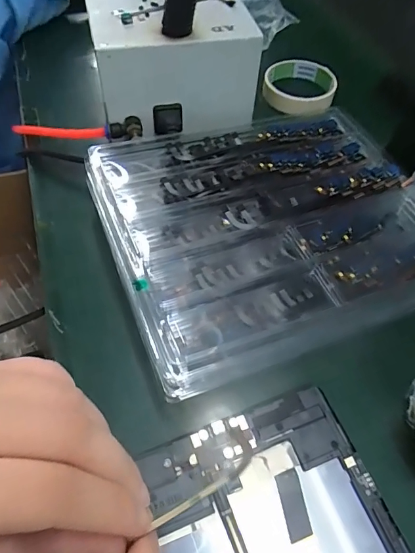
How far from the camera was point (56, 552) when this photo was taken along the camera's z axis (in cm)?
14.1

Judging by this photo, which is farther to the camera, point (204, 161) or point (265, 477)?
point (204, 161)

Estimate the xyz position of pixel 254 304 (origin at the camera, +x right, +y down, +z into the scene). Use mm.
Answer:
(34, 20, 292)

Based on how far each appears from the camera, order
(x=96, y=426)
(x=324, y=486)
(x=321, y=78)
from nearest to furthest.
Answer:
1. (x=96, y=426)
2. (x=324, y=486)
3. (x=321, y=78)

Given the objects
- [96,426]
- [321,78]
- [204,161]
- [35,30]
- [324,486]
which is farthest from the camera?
[35,30]

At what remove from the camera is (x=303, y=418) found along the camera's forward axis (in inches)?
10.23

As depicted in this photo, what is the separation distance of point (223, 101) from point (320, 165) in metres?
0.128

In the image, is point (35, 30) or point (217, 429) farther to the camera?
point (35, 30)

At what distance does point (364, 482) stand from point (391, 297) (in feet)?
0.456

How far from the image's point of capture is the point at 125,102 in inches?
16.20

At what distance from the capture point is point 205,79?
15.87 inches

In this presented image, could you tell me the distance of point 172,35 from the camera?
1.228 feet

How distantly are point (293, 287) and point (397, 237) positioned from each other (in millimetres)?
116

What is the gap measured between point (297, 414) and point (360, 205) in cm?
19.5

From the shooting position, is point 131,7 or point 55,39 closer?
point 131,7

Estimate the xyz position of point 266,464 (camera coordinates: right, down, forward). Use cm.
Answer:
(3.6, 11.4, 24.5)

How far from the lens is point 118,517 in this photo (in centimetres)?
13.8

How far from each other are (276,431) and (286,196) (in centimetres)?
19.7

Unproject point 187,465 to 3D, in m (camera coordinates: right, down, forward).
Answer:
(-0.012, 0.113, 0.242)

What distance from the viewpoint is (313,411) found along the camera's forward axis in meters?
0.262

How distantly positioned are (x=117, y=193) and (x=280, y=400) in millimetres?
210

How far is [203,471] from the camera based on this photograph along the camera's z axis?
0.787 ft

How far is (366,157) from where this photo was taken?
1.290ft
